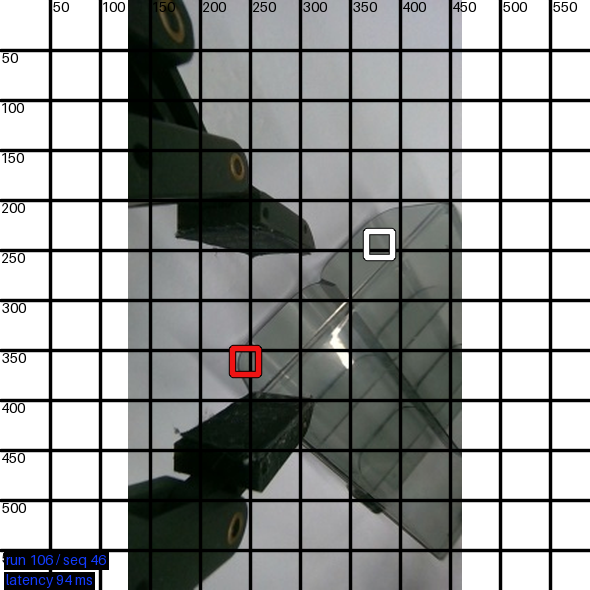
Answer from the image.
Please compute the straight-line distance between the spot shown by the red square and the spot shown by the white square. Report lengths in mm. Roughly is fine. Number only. 90
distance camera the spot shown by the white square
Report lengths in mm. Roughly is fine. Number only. 144
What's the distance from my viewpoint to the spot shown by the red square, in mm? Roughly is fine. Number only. 160
